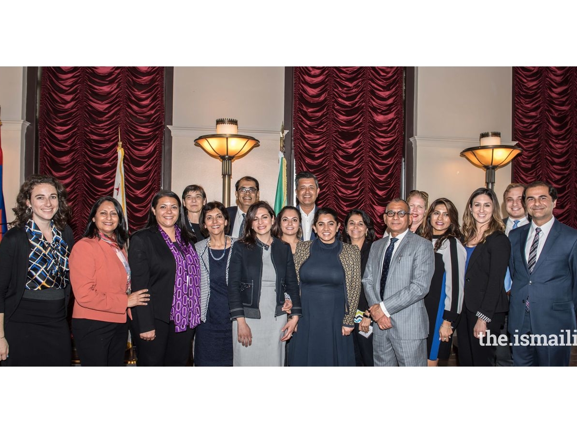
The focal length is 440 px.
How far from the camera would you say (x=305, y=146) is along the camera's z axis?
5.89 metres

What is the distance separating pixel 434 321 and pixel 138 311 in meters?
1.95

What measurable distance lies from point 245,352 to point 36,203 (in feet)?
4.98

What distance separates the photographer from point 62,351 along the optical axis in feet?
8.28

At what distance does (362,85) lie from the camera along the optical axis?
237 inches

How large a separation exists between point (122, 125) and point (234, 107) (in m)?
1.46

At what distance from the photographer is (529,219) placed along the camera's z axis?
3340 mm

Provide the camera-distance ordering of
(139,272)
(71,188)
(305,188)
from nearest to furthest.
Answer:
(139,272) < (305,188) < (71,188)

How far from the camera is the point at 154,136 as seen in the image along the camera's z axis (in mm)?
5767

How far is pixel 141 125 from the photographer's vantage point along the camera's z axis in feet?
18.9

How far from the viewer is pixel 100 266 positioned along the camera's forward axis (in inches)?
101

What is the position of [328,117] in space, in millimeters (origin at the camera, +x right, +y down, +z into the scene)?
(535, -1331, 5951)

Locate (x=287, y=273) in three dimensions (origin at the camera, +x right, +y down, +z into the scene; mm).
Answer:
(-5, 378, 2908)

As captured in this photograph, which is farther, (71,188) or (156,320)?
(71,188)

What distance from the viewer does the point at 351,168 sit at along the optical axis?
5.95 metres

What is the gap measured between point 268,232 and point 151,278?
793 millimetres

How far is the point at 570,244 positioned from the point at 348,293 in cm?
142

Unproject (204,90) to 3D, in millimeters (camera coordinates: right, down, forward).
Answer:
(-1115, -1671, 5893)

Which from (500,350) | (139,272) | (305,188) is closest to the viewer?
(139,272)

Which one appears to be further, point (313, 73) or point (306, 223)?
point (313, 73)

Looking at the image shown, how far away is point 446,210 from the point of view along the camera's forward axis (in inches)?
125

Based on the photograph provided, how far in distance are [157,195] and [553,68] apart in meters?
6.00
